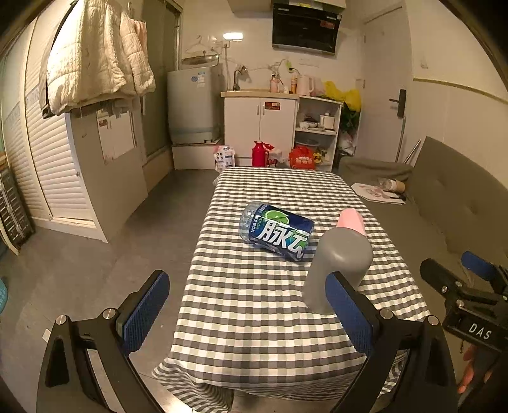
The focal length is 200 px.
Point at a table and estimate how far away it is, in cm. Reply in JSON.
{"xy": [254, 318], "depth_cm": 22.4}
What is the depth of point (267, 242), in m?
0.29
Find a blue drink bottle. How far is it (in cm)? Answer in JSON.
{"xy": [278, 230], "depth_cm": 28.5}
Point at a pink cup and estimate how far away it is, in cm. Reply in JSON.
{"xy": [351, 222], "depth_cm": 30.2}
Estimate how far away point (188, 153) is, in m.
1.90
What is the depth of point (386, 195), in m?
0.94
